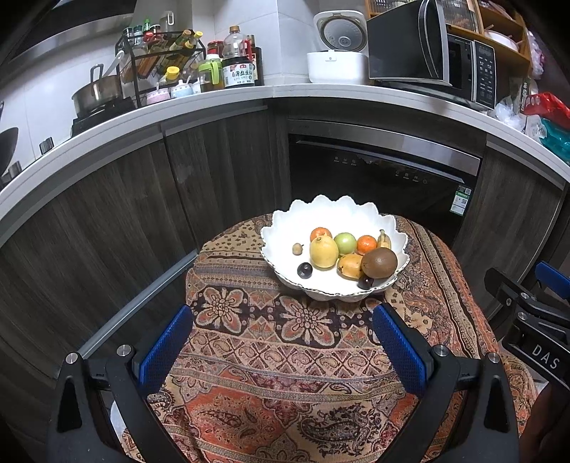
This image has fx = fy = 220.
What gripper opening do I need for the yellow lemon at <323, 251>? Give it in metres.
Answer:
around 0.053 m
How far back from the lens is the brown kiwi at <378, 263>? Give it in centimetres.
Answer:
around 33.0 cm
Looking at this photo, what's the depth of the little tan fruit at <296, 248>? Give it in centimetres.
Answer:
around 44.2 cm
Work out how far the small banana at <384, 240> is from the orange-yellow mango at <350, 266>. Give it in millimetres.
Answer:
around 96 mm
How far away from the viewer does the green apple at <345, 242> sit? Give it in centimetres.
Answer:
around 41.5 cm
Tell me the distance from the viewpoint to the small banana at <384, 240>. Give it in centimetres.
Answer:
around 40.1 cm
